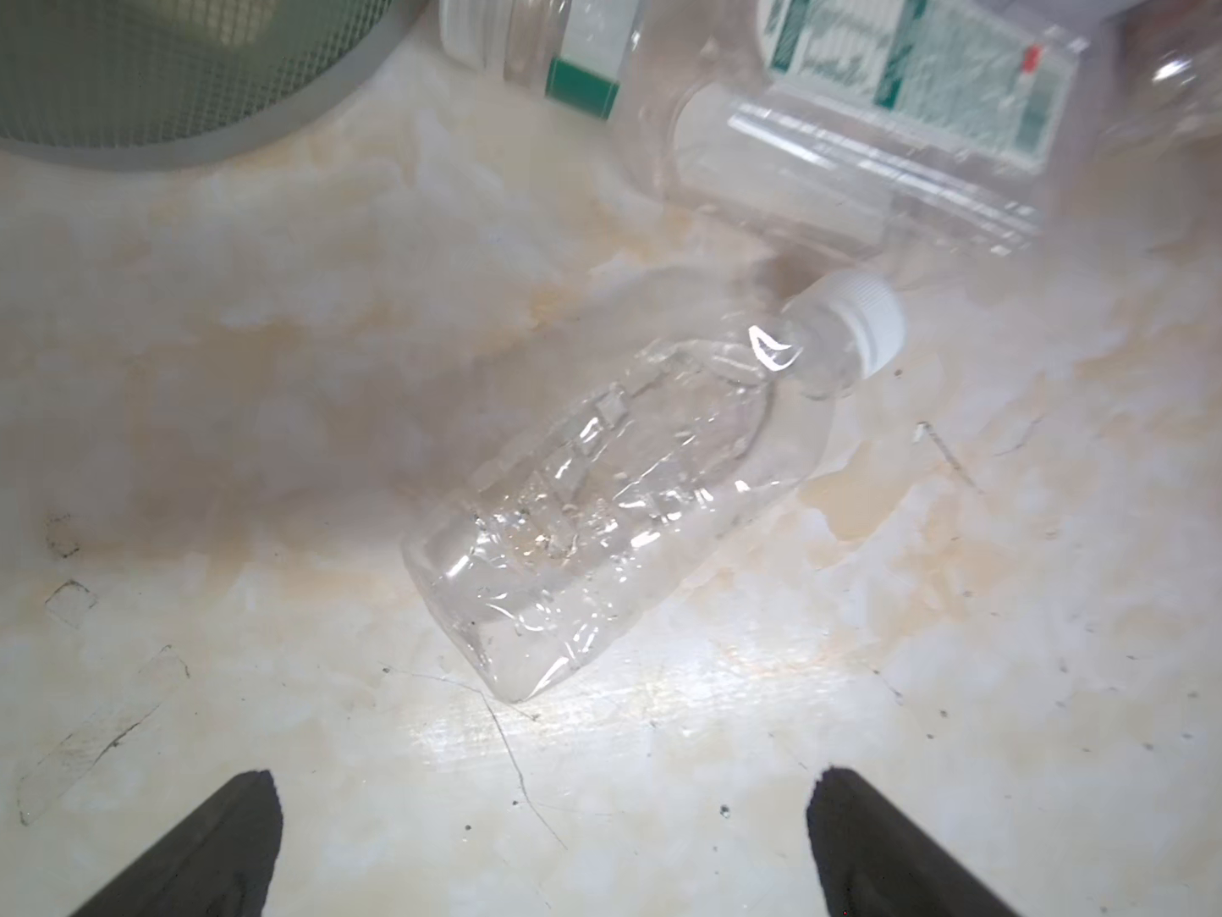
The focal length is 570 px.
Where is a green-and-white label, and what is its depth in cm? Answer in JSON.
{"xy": [584, 75], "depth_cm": 14.6}
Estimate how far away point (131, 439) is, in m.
0.175
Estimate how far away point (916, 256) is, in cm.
19.7
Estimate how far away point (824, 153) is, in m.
0.137
